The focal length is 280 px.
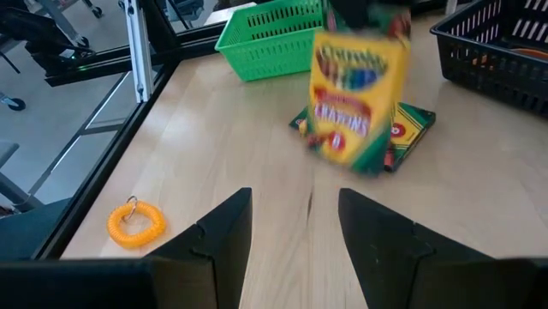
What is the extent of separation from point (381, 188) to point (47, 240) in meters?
0.312

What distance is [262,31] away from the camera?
404 mm

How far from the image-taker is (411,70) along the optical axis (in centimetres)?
29.5

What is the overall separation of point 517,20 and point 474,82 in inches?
3.69

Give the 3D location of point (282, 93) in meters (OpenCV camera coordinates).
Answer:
(0.011, -0.071, 0.330)

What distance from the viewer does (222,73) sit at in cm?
40.2

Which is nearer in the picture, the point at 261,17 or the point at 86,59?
the point at 261,17

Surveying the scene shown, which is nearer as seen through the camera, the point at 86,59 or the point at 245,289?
the point at 245,289

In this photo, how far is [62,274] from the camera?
0.034 meters

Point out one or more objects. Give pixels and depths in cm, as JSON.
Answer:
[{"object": "yellow crayon box", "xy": [355, 94], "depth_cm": 20.1}]

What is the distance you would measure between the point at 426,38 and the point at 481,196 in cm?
21.8

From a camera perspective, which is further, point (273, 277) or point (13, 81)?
point (13, 81)

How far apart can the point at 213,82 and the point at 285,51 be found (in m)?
0.122

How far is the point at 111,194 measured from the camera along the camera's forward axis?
29.2 centimetres

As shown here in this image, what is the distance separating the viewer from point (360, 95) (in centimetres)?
19.9

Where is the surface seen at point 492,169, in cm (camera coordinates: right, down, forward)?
(15.9, 1.2, 19.9)

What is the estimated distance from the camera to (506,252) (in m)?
0.163

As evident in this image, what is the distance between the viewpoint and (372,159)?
20.9cm
